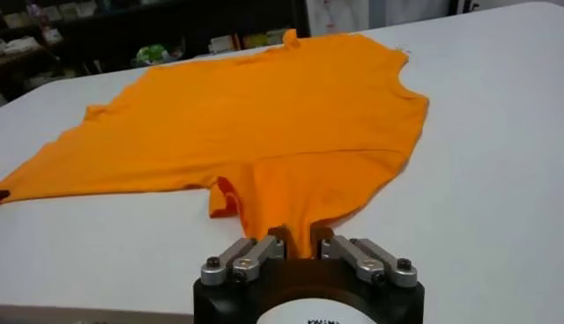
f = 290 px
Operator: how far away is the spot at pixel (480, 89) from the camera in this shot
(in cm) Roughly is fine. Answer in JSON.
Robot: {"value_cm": 35}
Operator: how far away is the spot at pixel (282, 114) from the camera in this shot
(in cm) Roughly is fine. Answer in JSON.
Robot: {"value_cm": 39}
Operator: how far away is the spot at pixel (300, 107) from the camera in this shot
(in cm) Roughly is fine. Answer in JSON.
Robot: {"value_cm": 40}
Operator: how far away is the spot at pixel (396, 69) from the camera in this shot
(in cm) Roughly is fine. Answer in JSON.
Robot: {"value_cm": 43}
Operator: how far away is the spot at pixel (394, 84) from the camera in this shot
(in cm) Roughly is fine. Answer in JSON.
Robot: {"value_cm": 40}
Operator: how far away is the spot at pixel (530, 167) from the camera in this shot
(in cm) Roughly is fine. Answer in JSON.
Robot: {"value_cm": 24}
